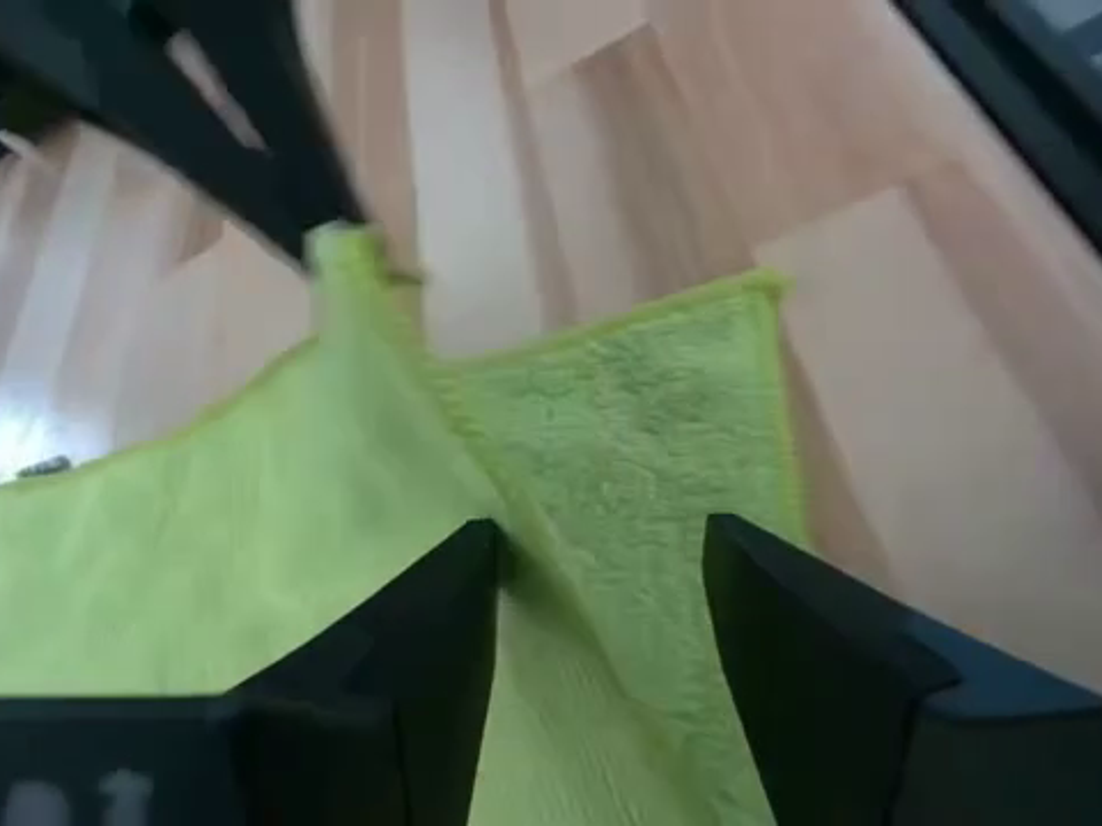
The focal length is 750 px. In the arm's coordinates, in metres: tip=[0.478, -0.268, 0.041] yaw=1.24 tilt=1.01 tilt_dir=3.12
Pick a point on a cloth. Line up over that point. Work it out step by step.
Cloth: at (136, 574)
Spot straight below the gripper: (676, 629)
Offset right in the image ≈ -0.160 m
Offset up in the image ≈ 0.038 m
Image right, in the arm's axes = (cos(yaw), sin(yaw)) = (cos(1.24), sin(1.24)) = (0.325, 0.946)
Image up, in the arm's axes = (-sin(yaw), cos(yaw)) = (-0.946, 0.325)
Move = offset right × image right + offset up × image up = -0.160 × (0.325, 0.946) + 0.038 × (-0.946, 0.325) = (-0.088, -0.139) m
Goal = tip + move = (0.478, -0.268) + (-0.088, -0.139) = (0.390, -0.407) m
Distance to move = √((-0.088)² + (-0.139)²) = 0.165 m
Lined up before moving (within 0.02 m)? 0.165 ≥ 0.02, so no
